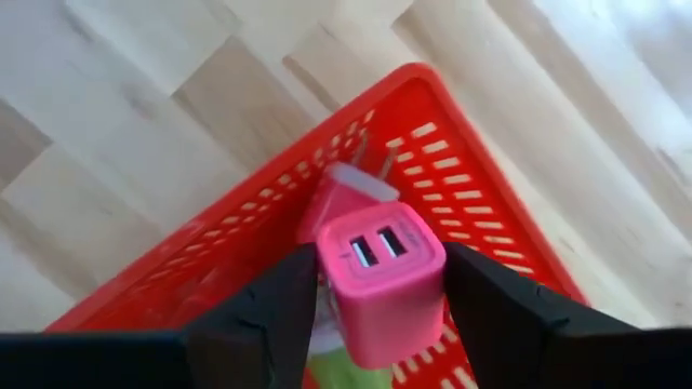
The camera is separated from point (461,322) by 0.091 m.
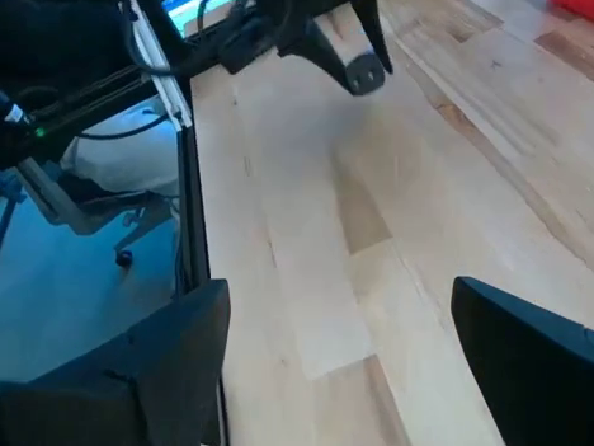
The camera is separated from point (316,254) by 0.289 m.
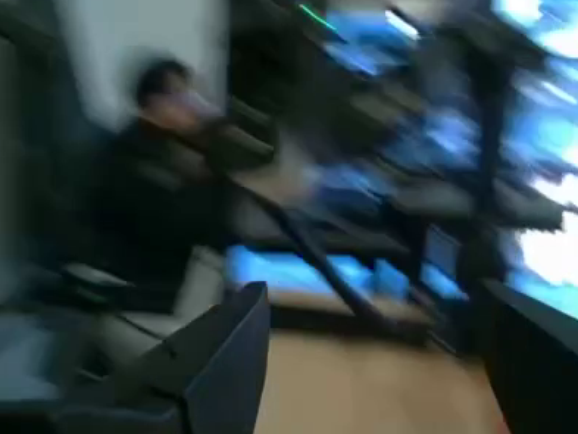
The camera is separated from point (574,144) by 3.047 m.
